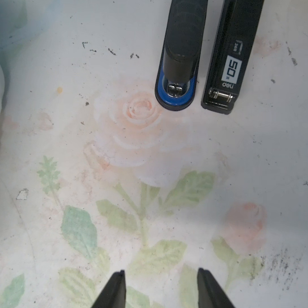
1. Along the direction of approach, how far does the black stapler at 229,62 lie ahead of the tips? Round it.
Around 13 centimeters forward.
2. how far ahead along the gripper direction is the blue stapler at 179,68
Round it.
Looks like 11 centimeters.
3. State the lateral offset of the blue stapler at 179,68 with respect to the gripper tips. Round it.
It's 2 centimeters right.
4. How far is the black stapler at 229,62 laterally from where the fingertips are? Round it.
I'd say 6 centimeters right.
